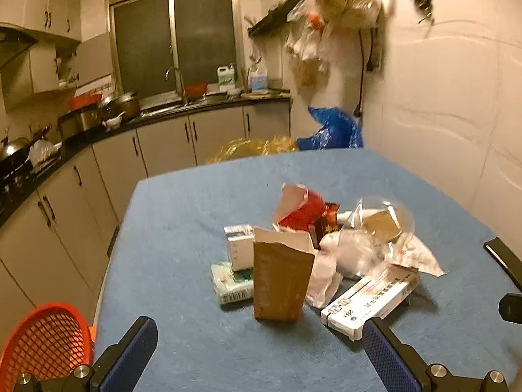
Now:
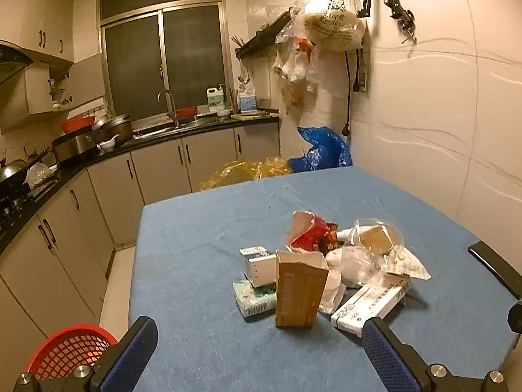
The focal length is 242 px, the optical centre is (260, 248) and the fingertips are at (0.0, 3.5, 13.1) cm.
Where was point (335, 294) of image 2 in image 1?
[327, 285]
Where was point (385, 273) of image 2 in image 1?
[390, 265]
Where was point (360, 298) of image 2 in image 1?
[357, 292]
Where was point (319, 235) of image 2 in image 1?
[315, 215]
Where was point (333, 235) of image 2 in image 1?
[332, 216]
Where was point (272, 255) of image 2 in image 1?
[254, 234]
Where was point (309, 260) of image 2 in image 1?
[293, 241]
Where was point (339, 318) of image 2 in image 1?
[330, 315]
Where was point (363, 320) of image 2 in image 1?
[359, 320]
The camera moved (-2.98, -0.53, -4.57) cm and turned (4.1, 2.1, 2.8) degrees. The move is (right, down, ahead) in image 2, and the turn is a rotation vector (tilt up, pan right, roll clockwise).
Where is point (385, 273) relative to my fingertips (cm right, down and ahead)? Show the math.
In image 1: (390, 265)
Lens distortion: too large to triangulate
Estimated depth ≈ 30.1 cm
Right of the camera ≈ 17.3 cm
Down from the camera ≈ 3.5 cm
Offset = (right, down, depth) - fingertips = (17.3, 3.5, 30.1) - (0.0, 3.5, 13.1) = (17.3, 0.0, 17.0) cm
If I closed now, would that point be between the fingertips? no
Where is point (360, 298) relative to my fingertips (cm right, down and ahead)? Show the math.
In image 1: (357, 292)
Lens distortion: small
Corrected for the turn = (357, 292) rotated by (-4.1, -2.1, -2.8) degrees = (351, 305)
Disparity in x = 351 - 360 = -9 px, too small to triangulate
Estimated depth ≈ 28.2 cm
Right of the camera ≈ 12.6 cm
Down from the camera ≈ 6.3 cm
Offset = (right, down, depth) - fingertips = (12.6, 6.3, 28.2) - (0.0, 3.5, 13.1) = (12.6, 2.8, 15.1) cm
If I closed now, would that point be between the fingertips? no
